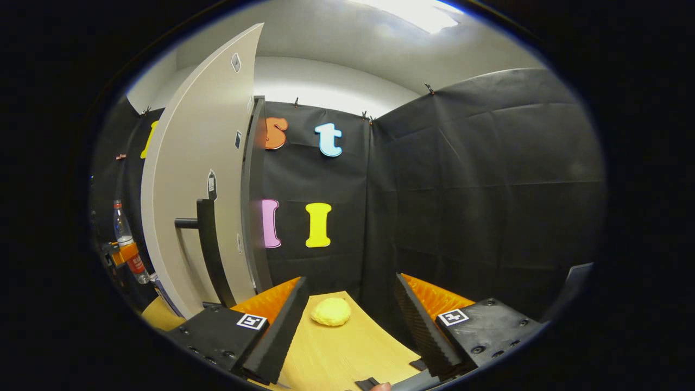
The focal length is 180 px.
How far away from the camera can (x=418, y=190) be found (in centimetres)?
56.7

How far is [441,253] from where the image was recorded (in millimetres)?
464

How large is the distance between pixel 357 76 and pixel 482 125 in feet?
3.604

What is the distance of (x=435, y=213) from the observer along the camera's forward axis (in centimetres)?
50.4

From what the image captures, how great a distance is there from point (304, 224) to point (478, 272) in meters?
0.649

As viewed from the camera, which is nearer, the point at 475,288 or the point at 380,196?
the point at 475,288

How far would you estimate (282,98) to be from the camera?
69.1 cm

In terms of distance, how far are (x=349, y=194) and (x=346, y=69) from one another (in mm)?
1161

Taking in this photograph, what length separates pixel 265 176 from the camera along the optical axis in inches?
24.71

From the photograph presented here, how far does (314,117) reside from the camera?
2.386 feet

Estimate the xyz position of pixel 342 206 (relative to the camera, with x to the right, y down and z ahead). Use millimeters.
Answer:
(-29, 32, 761)

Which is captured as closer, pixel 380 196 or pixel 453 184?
pixel 453 184

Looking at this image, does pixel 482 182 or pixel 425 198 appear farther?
pixel 425 198

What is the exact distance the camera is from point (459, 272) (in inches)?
15.63

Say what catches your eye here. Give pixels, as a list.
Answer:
- wooden table (336, 353)
- bottle (127, 244)

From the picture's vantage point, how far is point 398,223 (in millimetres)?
636

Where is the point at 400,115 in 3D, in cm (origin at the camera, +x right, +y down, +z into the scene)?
(22.4, -41.3, 65.5)

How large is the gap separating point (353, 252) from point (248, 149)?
2.160 ft
